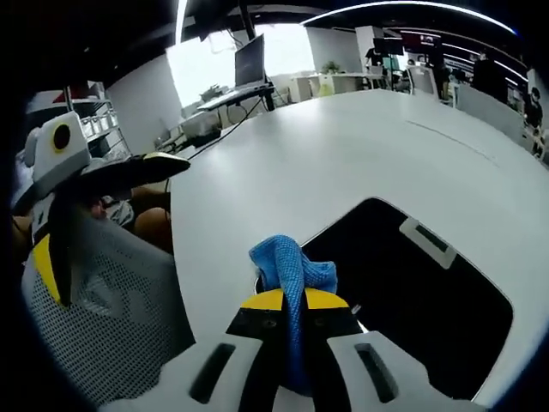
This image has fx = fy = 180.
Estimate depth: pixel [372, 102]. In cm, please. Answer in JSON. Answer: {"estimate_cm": 56.0}
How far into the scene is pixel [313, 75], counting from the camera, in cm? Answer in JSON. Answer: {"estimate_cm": 333.3}
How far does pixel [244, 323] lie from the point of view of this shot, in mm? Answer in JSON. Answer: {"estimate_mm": 69}
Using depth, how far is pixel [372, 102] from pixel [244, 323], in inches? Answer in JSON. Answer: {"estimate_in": 30.3}
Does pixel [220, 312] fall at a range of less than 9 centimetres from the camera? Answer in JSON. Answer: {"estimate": false}
